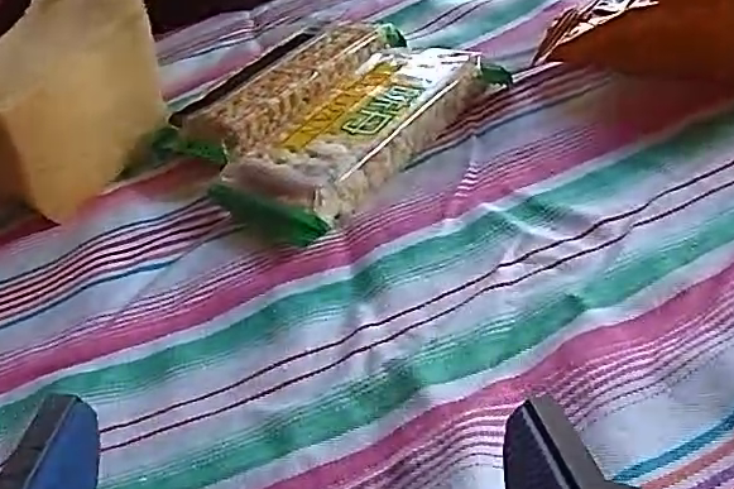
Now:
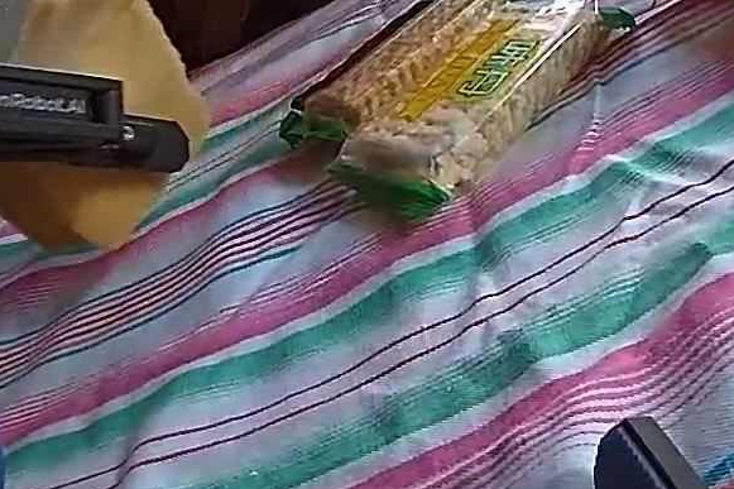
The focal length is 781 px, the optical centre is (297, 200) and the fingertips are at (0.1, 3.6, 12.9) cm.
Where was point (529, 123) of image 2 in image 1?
[406, 164]
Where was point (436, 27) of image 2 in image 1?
[318, 61]
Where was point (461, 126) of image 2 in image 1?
[345, 162]
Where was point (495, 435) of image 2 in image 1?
[386, 454]
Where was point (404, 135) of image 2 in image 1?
[287, 165]
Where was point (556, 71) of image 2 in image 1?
[435, 118]
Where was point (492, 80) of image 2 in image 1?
[375, 121]
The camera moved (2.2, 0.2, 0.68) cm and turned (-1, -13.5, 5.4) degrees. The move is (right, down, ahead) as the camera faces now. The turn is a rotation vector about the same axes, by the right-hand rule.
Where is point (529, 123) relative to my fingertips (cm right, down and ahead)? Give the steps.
In image 1: (406, 164)
Lens distortion: too large to triangulate
Depth ≈ 23.8 cm
Right of the camera ≈ 7.4 cm
Down from the camera ≈ -2.5 cm
Offset = (right, down, depth) − fingertips = (7.4, -2.5, 23.8) − (0.1, 3.6, 12.9) = (7.3, -6.1, 10.9) cm
Would the fingertips close on that exact spot? no
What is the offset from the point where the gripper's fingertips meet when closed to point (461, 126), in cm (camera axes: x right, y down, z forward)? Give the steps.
In image 1: (345, 162)
Lens distortion: small
With the camera's turn undone = (345, 162) rotated by (1, 13.5, -5.4) degrees = (531, 133)
Parallax in x = 531 − 461 = 70 px
Pixels from centre = 531 − 297 = 234 px
Depth = (focal length × move right − pixels from centre × move ahead) ÷ parallax = (781 × 2.2 − 234 × 0.68) ÷ 70 = (1718.2 − 159.12) ÷ 70 = 1559.08 ÷ 70 = 22.3 cm
Right of the camera = (x − centre x) × depth ÷ focal length = (461 − 297) × 22.3 ÷ 781 = 4.7 cm
Down from the camera = (y − centre y) × depth ÷ focal length = (126 − 200) × 22.3 ÷ 781 = -2.1 cm
Offset = (right, down, depth) − fingertips = (4.7, -2.1, 22.3) − (0.1, 3.6, 12.9) = (4.6, -5.7, 9.4) cm
Would the fingertips close on that exact spot? no
